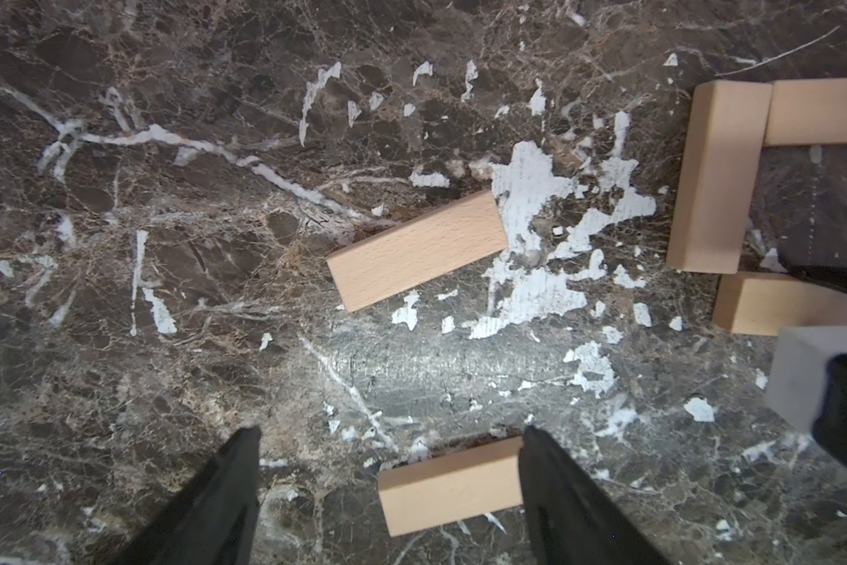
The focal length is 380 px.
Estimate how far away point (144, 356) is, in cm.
20.9
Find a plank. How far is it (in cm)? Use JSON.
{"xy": [448, 488], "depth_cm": 21.1}
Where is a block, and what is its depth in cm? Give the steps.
Position in the image: (452, 236)
Endpoints: (335, 284), (499, 217)
Size in the image = √((499 − 335)² + (284 − 217)²) = 177 px
Physical size ≈ 8.8 cm
Distance = focal length × physical size / size in the image = 380 × 8.8 / 177 = 18.9 cm
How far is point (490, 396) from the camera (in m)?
0.22
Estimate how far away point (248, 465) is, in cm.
8.6
